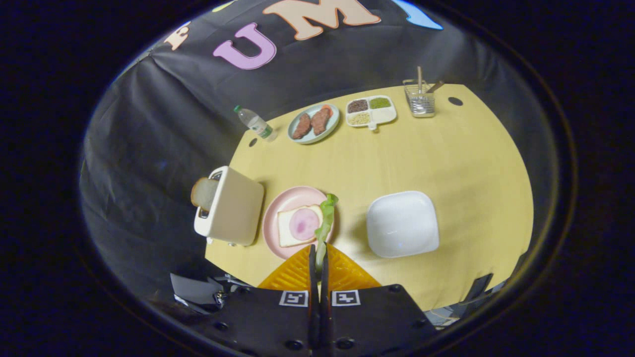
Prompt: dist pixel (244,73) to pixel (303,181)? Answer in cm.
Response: About 65.8 centimetres, straight-line.

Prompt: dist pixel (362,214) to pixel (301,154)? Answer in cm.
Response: About 29.7 centimetres, straight-line.

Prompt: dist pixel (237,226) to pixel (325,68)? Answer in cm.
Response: About 73.0 centimetres, straight-line.

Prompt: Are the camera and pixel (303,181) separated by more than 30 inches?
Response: No.

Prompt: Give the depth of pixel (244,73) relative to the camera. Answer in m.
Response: Somewhere near 0.513 metres.

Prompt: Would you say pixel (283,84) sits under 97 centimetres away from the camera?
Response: Yes.

